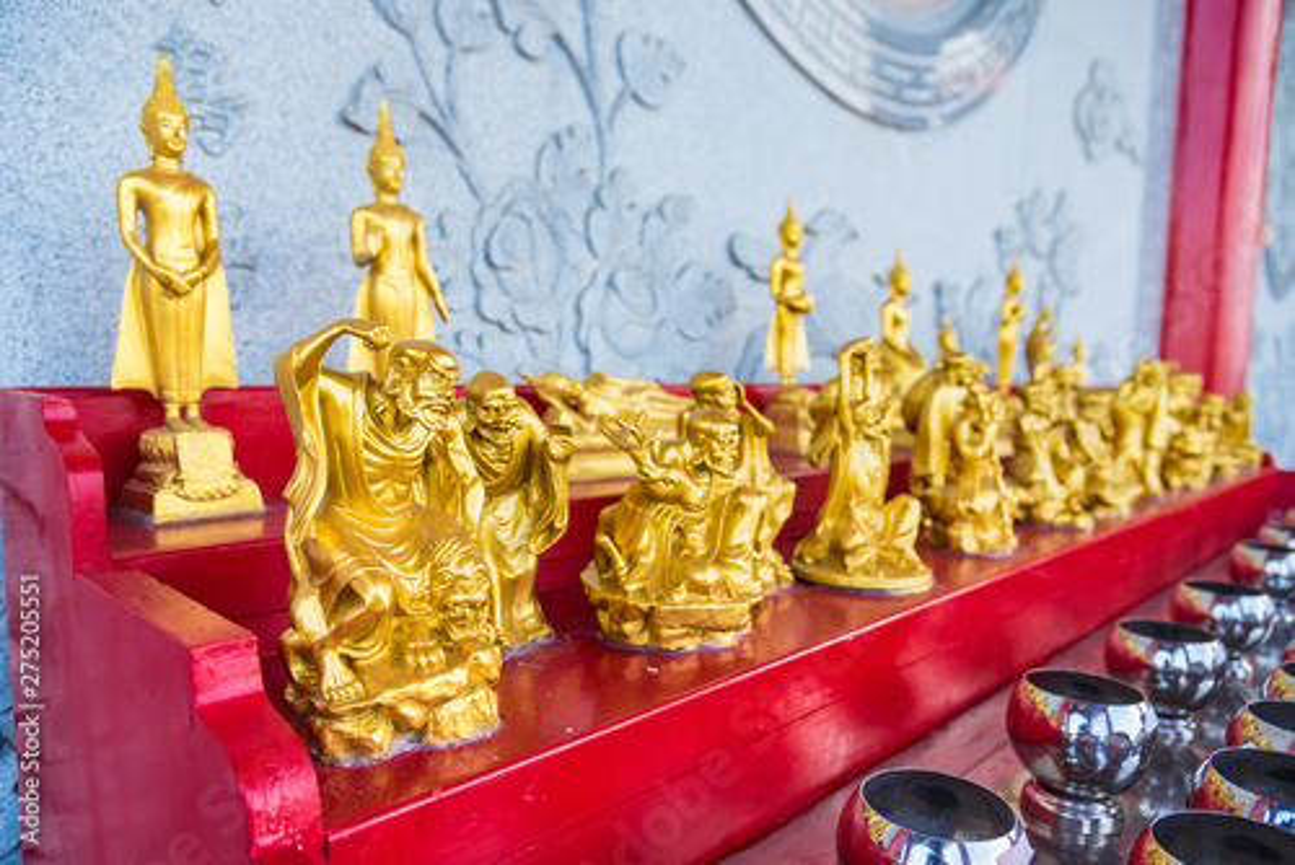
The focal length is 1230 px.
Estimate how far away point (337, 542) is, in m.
0.65
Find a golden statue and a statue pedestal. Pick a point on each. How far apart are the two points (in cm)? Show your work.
Golden statue: at (174, 325), depth: about 81.5 cm
Statue pedestal: at (187, 480), depth: about 79.7 cm
Difference in the image plane: about 10.4 cm
Depth difference = 81.5 - 79.7 = 1.8 cm
Total distance = sqrt(difference in the image plane^2 + depth difference^2) = sqrt(10.4^2 + 1.8^2) = 10.6 cm
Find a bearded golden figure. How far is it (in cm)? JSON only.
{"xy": [384, 552], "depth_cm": 65.9}
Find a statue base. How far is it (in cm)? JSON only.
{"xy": [405, 710], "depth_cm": 62.7}
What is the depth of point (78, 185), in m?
0.89
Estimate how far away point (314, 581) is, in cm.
63.9
